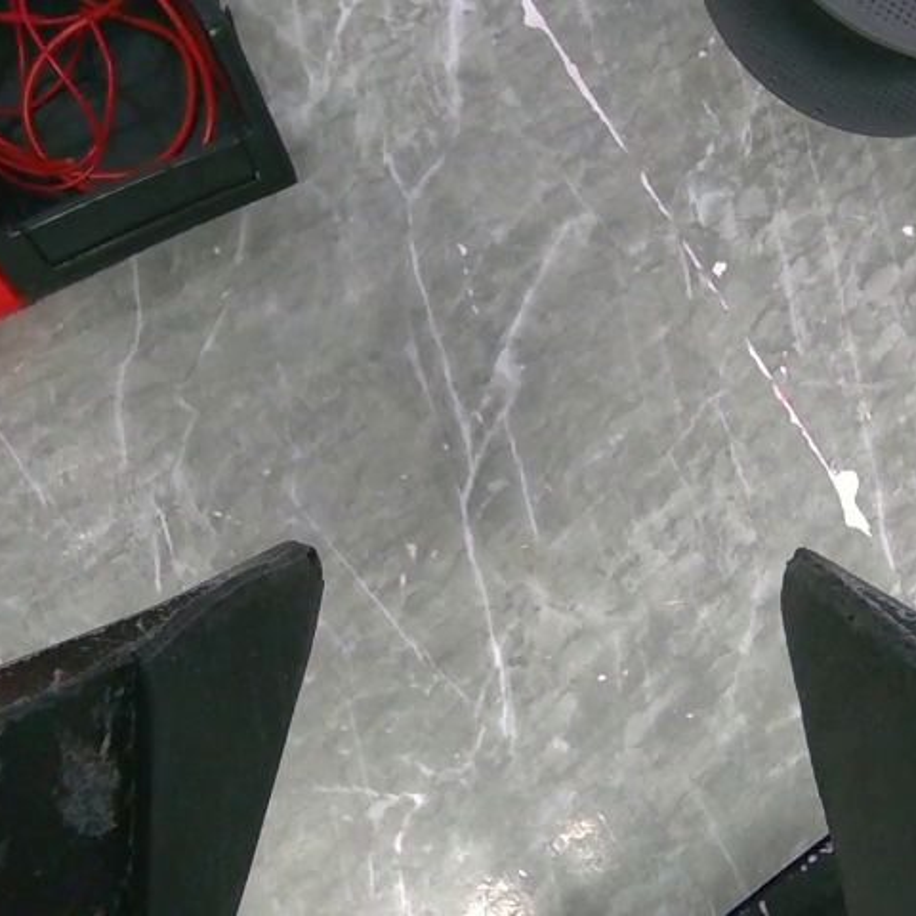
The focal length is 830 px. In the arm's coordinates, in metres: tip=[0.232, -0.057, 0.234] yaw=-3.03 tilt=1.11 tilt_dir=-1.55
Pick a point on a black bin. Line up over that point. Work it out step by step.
Black bin: pixel (56, 237)
Where the gripper would land: (481, 606)
Error right in the image ≈ -0.176 m
Error up in the image ≈ 0.139 m
Image right, in the arm's axes = (cos(yaw), sin(yaw)) = (cos(-3.03), sin(-3.03)) = (-0.994, -0.111)
Image up, in the arm's axes = (-sin(yaw), cos(yaw)) = (0.111, -0.994)
Move = error right × image right + error up × image up = -0.176 × (-0.994, -0.111) + 0.139 × (0.111, -0.994) = (0.190, -0.119) m
Target = tip + move = (0.232, -0.057) + (0.190, -0.119) = (0.422, -0.176) m
Length of the move = √(0.190² + (-0.119)²) = 0.224 m
Lined up already (within 0.02 m)? 0.224 ≥ 0.02, so no
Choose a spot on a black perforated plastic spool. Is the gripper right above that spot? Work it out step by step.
Black perforated plastic spool: pixel (876, 94)
Where the gripper would land: (481, 606)
Error right in the image ≈ 0.201 m
Error up in the image ≈ 0.273 m
Image right, in the arm's axes = (cos(yaw), sin(yaw)) = (cos(-3.03), sin(-3.03)) = (-0.994, -0.111)
Image up, in the arm's axes = (-sin(yaw), cos(yaw)) = (0.111, -0.994)
Move = error right × image right + error up × image up = 0.201 × (-0.994, -0.111) + 0.273 × (0.111, -0.994) = (-0.169, -0.294) m
Target = tip + move = (0.232, -0.057) + (-0.169, -0.294) = (0.063, -0.351) m
Length of the move = √((-0.169)² + (-0.294)²) = 0.339 m
Lined up (within 0.02 m)? 0.339 ≥ 0.02, so no
